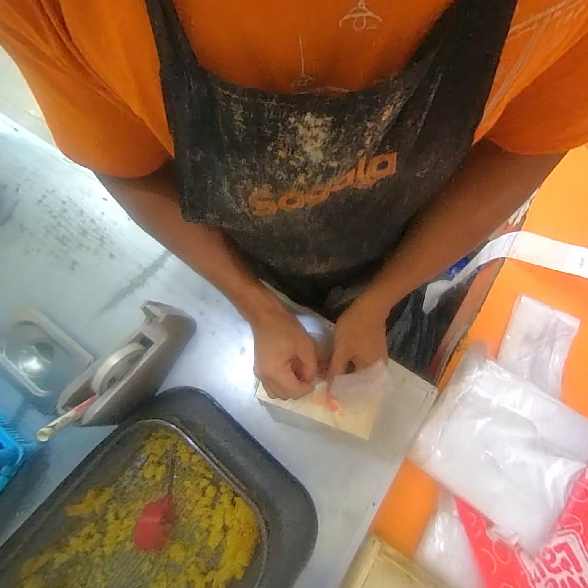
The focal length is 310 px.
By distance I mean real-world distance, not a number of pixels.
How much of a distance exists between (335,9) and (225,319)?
46.5cm

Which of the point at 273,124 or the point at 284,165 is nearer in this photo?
the point at 273,124

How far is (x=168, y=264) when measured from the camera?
0.585m

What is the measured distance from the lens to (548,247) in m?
0.567

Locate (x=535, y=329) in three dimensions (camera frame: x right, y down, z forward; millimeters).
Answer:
(419, 62, 536)

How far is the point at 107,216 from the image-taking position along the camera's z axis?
0.618 m

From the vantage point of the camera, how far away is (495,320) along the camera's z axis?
21.45 inches

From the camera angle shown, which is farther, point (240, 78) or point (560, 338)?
point (560, 338)

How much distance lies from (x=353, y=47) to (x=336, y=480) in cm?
52.6

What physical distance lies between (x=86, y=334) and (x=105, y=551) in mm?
335

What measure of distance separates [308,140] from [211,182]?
77 mm

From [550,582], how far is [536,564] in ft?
0.072

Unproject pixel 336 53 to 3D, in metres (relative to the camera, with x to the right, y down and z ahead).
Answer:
(0.024, -0.138, 0.177)

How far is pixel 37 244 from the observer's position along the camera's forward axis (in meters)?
0.607

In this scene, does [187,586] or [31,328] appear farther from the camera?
[31,328]

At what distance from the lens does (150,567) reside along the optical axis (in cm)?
45.3

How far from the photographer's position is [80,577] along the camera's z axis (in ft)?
1.466

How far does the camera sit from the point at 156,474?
0.470 meters

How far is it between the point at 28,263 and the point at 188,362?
1.243ft

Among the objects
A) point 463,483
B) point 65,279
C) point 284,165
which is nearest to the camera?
point 284,165

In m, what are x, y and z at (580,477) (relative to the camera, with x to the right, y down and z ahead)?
(0.412, 0.263, 0.445)

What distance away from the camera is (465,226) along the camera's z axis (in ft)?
1.181

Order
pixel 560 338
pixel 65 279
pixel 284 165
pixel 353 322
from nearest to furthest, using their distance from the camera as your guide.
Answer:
pixel 284 165, pixel 353 322, pixel 560 338, pixel 65 279
